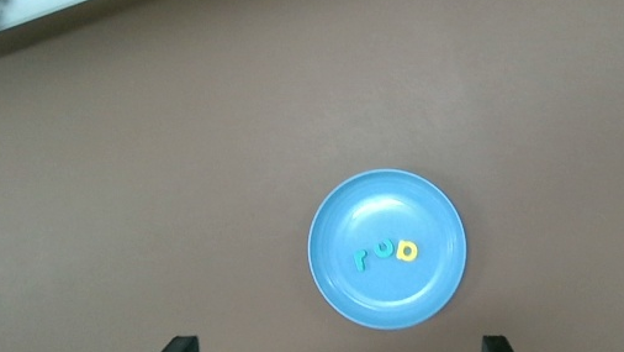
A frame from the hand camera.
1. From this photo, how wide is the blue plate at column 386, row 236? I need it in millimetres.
198
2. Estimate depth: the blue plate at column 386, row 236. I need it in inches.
24.1
